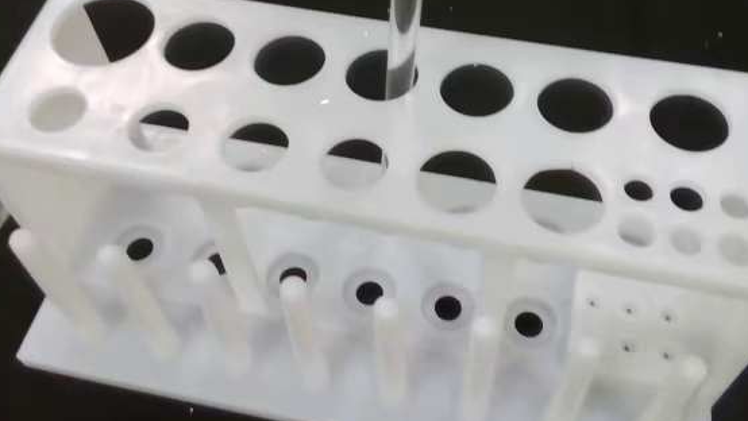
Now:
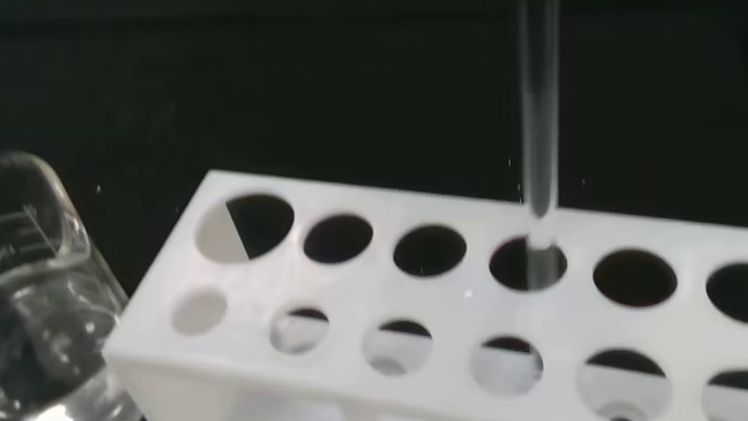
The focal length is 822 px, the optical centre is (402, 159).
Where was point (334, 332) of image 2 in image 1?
[193, 132]
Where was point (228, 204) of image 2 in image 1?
[86, 6]
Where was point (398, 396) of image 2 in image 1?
[254, 189]
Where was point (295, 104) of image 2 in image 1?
out of view
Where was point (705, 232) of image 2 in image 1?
[543, 51]
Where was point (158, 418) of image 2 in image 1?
[20, 211]
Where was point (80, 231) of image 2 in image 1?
out of view
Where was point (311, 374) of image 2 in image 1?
[170, 169]
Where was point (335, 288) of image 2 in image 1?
[195, 92]
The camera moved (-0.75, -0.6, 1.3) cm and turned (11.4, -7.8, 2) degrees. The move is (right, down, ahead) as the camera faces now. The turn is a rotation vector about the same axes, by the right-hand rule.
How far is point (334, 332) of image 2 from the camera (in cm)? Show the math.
Match in image 1: (193, 132)
Lens distortion: small
Without the rotation = (193, 132) rotated by (-11.4, 7.8, -2) degrees = (309, 301)
Parallax in y = 301 - 332 = -31 px
Pixels from centre = 301 - 159 = 142 px
Depth = (focal length × move down - pixels from centre × move ahead) / parallax = (822 × (-0.6) - 142 × 1.3) / (-31) = (-493.2 - 184.6) / (-31) = -677.8 / (-31) = 21.9 cm
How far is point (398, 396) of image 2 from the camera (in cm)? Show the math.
Match in image 1: (254, 189)
Lens distortion: small
Without the rotation = (254, 189) rotated by (-11.4, 7.8, -2) degrees = (369, 358)
Parallax in y = 358 - 396 = -38 px
Pixels from centre = 358 - 159 = 199 px
Depth = (focal length × move down - pixels from centre × move ahead) / parallax = (822 × (-0.6) - 199 × 1.3) / (-38) = (-493.2 - 258.7) / (-38) = -751.9 / (-38) = 19.8 cm
